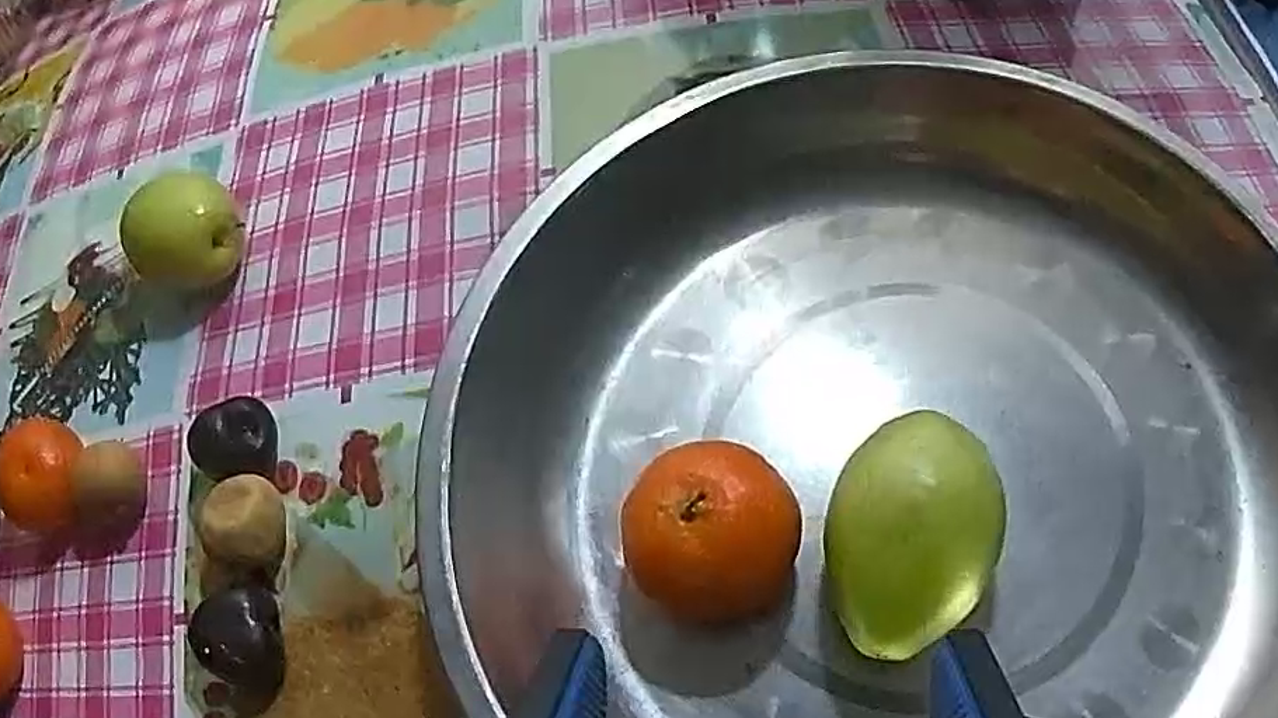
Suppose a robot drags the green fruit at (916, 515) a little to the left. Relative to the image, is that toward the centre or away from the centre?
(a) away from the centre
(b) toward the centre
(b)
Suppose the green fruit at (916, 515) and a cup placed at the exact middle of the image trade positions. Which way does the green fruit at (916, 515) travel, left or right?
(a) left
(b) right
(a)
